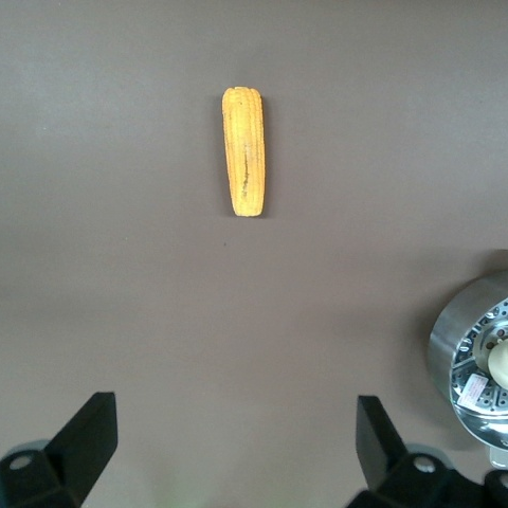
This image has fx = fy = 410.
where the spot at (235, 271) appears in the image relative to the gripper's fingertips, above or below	above
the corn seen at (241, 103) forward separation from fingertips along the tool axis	34cm
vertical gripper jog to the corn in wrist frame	20cm up
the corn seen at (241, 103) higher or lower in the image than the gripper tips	higher
